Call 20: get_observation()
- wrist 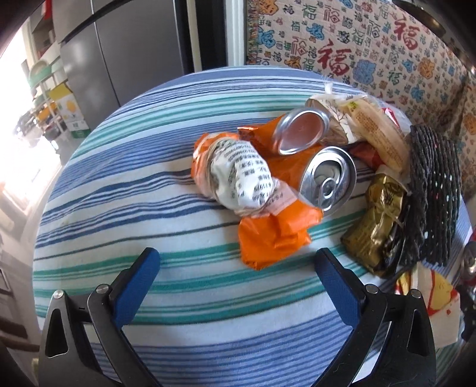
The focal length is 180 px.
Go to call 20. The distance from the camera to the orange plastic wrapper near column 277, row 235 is 89 millimeters.
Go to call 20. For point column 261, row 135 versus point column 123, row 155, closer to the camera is point column 261, row 135.
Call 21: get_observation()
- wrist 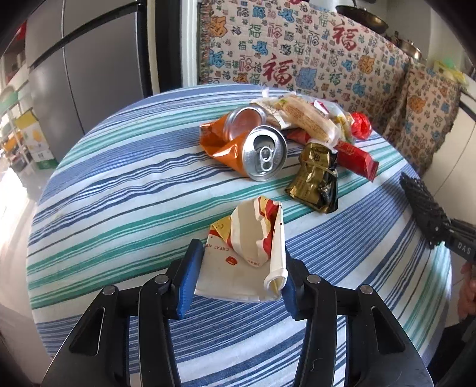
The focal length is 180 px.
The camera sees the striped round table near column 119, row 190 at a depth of 150 millimeters.
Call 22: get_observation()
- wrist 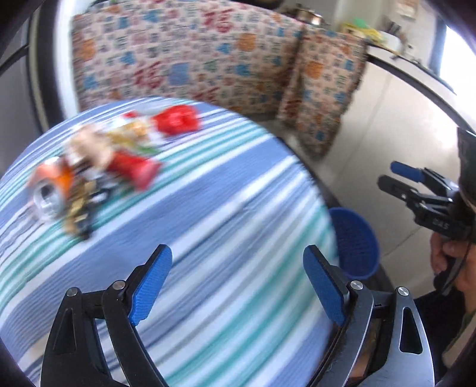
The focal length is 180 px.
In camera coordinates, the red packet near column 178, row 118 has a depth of 252 millimeters.
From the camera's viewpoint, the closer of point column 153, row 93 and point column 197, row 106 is point column 197, row 106.
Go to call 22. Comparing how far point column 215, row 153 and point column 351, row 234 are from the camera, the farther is point column 351, row 234.
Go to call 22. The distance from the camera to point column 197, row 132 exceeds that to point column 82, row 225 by 171 millimeters.
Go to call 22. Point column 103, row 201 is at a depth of 172 millimeters.
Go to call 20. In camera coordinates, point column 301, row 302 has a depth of 93 millimeters.
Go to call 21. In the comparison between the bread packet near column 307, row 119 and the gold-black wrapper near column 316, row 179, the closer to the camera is the gold-black wrapper.
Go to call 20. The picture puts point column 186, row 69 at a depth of 519 millimeters.
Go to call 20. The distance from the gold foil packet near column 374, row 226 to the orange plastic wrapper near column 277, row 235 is 73 millimeters.
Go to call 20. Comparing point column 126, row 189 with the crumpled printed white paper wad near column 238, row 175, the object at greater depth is point column 126, row 189.
